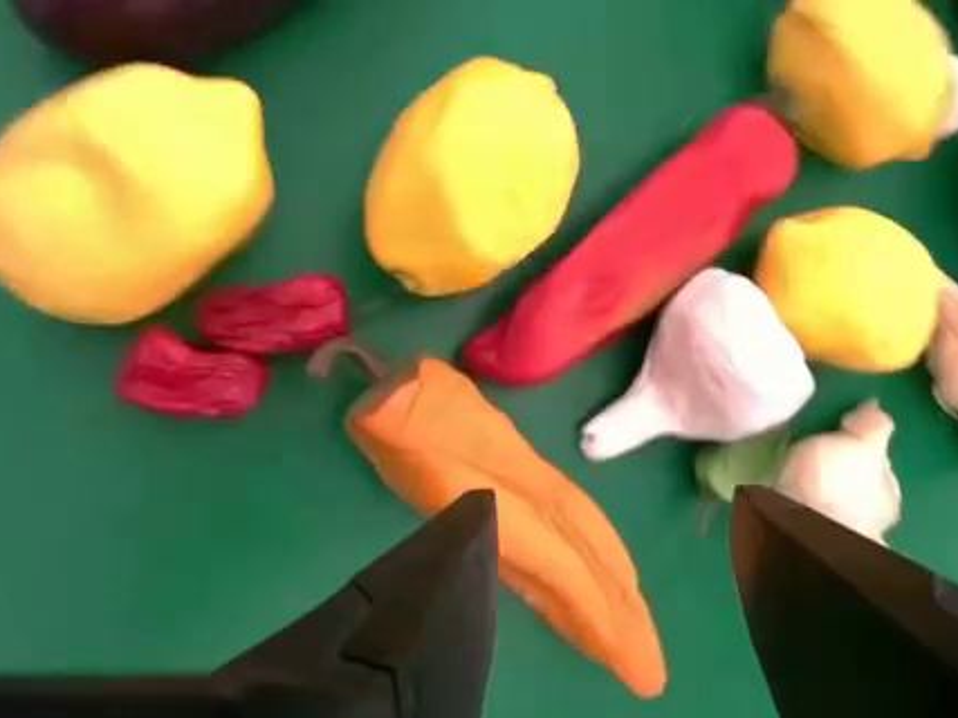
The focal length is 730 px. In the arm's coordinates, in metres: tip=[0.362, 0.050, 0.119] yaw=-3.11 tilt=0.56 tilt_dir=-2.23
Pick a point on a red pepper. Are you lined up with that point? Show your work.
Red pepper: at (633, 243)
Going straight down, the gripper lands at: (408, 488)
Gap right in the image ≈ 0.060 m
Gap up in the image ≈ 0.075 m
Image right, in the arm's axes = (cos(yaw), sin(yaw)) = (cos(-3.11), sin(-3.11)) = (-1.000, -0.032)
Image up, in the arm's axes = (-sin(yaw), cos(yaw)) = (0.032, -1.000)
Move = gap right · image right + gap up · image up = 0.060 · (-1.000, -0.032) + 0.075 · (0.032, -1.000) = (-0.058, -0.077) m
Target = tip + move = (0.362, 0.050) + (-0.058, -0.077) = (0.304, -0.027) m
Distance to move = √((-0.058)² + (-0.077)²) = 0.096 m
Lined up (within 0.02 m)? 0.096 ≥ 0.02, so no
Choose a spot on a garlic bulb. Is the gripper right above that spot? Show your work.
Garlic bulb: at (707, 364)
Going straight down, the gripper lands at: (408, 488)
Gap right in the image ≈ 0.085 m
Gap up in the image ≈ 0.039 m
Image right, in the arm's axes = (cos(yaw), sin(yaw)) = (cos(-3.11), sin(-3.11)) = (-1.000, -0.032)
Image up, in the arm's axes = (-sin(yaw), cos(yaw)) = (0.032, -1.000)
Move = gap right · image right + gap up · image up = 0.085 · (-1.000, -0.032) + 0.039 · (0.032, -1.000) = (-0.084, -0.042) m
Target = tip + move = (0.362, 0.050) + (-0.084, -0.042) = (0.278, 0.008) m
Distance to move = √((-0.084)² + (-0.042)²) = 0.094 m
Lined up (within 0.02 m)? 0.094 ≥ 0.02, so no
